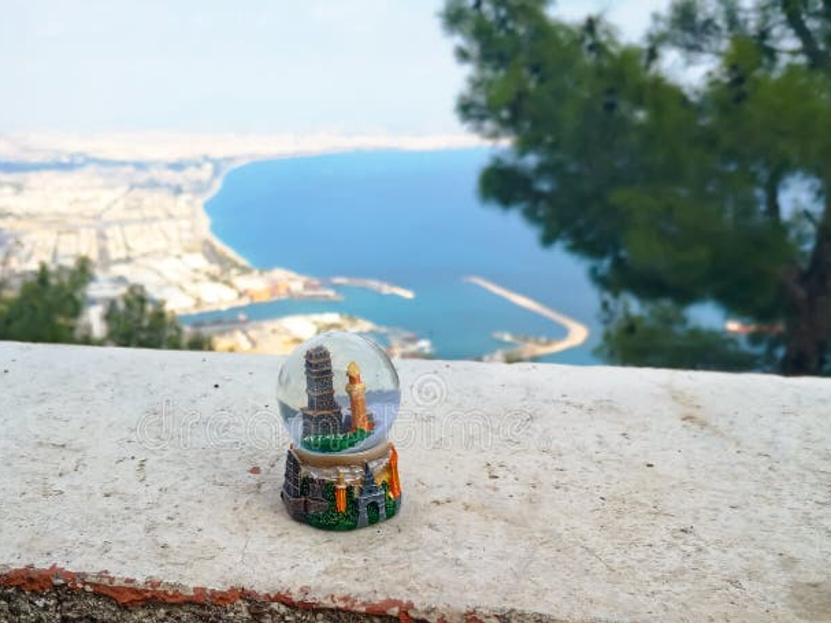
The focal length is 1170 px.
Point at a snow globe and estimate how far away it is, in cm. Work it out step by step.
Location: (340, 431)
Opposite edges: (336, 332), (344, 529)
Apparent span = sqrt((344 - 336)**2 + (529 - 332)**2) = 197 px
Physical span ~ 6.7 cm
Depth = focal length * physical span / apparent span = 1170 * 6.7 / 197 = 39.8 cm
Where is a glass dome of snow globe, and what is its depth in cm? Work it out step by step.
Location: (338, 395)
Opposite edges: (329, 453), (348, 332)
Apparent span = sqrt((348 - 329)**2 + (453 - 332)**2) = 122 px
Physical span ~ 4.2 cm
Depth = focal length * physical span / apparent span = 1170 * 4.2 / 122 = 40.3 cm
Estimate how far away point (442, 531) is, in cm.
40.5
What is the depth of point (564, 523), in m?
0.408
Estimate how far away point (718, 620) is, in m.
0.373
